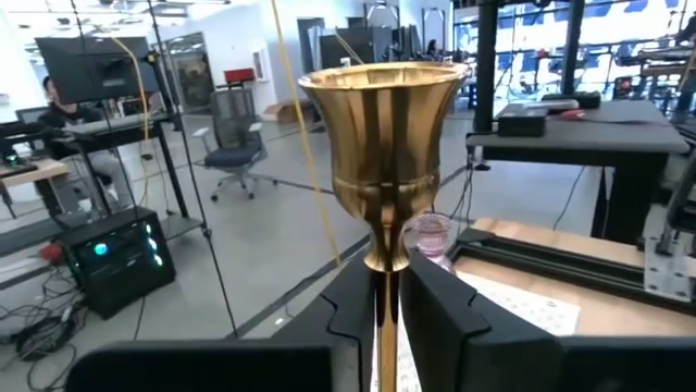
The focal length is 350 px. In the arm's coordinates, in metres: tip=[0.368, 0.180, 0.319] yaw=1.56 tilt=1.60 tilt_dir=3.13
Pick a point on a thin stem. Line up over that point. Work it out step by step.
Thin stem: at (383, 310)
Spot straight below the gripper: (383, 260)
Gap right in the picture ≈ -0.002 m
Gap up in the picture ≈ -0.016 m
Picture right, in the arm's axes = (cos(yaw), sin(yaw)) = (cos(1.56), sin(1.56)) = (0.011, 1.000)
Picture up, in the arm's axes = (-sin(yaw), cos(yaw)) = (-1.000, 0.011)
Move = gap right × picture right + gap up × picture up = -0.002 × (0.011, 1.000) + (-0.016) × (-1.000, 0.011) = (0.016, -0.002) m
Goal = tip + move = (0.368, 0.180) + (0.016, -0.002) = (0.384, 0.178) m
Distance to move = √(0.016² + (-0.002)²) = 0.016 m
Lined up before the move (within 0.02 m)? 0.016 < 0.02, so yes
